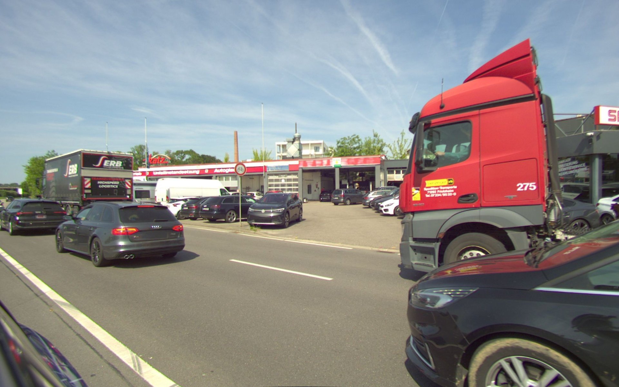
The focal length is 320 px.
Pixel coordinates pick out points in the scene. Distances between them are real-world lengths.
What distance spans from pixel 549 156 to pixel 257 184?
43.9 m

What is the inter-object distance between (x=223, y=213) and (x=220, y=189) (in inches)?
368

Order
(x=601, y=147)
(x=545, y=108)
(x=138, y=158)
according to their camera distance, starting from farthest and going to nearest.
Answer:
(x=138, y=158)
(x=545, y=108)
(x=601, y=147)

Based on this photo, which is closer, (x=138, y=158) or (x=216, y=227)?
(x=216, y=227)

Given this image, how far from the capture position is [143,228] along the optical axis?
625cm

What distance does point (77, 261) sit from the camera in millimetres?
7717

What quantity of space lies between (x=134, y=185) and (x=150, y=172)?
39717 mm

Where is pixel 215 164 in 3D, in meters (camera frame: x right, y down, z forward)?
(-13.66, -4.11, 49.49)

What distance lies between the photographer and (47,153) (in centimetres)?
7967

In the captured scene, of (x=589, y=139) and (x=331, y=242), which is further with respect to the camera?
(x=331, y=242)

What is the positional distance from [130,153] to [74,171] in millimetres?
2963

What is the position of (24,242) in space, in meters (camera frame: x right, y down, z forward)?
(-9.58, 1.67, 11.02)

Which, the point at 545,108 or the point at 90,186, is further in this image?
the point at 90,186

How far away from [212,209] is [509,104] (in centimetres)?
1394

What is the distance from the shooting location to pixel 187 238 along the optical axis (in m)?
6.87

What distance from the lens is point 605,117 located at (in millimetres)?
4203

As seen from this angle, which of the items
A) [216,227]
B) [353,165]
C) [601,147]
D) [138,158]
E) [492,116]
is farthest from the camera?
[353,165]

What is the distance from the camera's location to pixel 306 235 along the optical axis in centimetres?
1285

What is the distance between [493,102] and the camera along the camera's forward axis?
5.10 meters

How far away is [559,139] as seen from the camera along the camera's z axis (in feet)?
14.8

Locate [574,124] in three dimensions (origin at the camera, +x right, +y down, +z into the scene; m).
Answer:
(3.71, -0.90, 4.43)

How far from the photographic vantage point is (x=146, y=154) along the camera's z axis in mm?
46642

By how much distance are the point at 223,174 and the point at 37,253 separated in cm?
3368
